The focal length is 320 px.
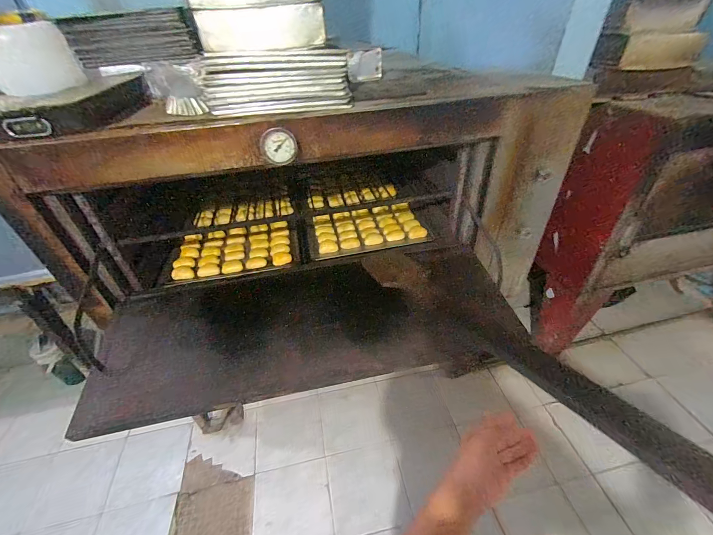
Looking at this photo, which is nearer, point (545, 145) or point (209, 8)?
point (209, 8)

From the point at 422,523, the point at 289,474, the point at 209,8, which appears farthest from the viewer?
the point at 289,474

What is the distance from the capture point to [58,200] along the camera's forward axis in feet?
2.641

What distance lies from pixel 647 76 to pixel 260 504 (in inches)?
86.42

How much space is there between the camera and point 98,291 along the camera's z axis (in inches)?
36.53

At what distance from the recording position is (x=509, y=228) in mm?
1057

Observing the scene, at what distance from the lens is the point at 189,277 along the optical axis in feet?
3.392

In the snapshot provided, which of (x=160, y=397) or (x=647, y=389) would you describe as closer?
(x=160, y=397)

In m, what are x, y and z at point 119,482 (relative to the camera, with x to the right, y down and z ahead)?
(-1.047, 0.951, 1.404)

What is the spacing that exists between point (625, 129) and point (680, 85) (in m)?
0.385

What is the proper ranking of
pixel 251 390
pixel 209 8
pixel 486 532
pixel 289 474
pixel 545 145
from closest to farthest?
pixel 209 8
pixel 545 145
pixel 251 390
pixel 486 532
pixel 289 474

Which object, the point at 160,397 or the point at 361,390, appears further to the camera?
the point at 361,390

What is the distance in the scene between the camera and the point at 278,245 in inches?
46.31

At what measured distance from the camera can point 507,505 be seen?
1.220m

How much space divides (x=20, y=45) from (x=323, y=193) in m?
0.954

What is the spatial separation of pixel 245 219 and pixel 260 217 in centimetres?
6.1

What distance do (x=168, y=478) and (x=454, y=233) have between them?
1635 mm

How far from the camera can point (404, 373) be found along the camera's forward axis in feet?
5.127

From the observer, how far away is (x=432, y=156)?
1.013 m

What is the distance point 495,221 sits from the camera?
1.046 metres

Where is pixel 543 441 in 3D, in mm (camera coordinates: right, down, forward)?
(806, 750, 1372)

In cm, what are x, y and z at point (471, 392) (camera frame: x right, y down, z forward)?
(56.4, 61.5, 156.0)

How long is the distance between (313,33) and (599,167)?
1.096 metres
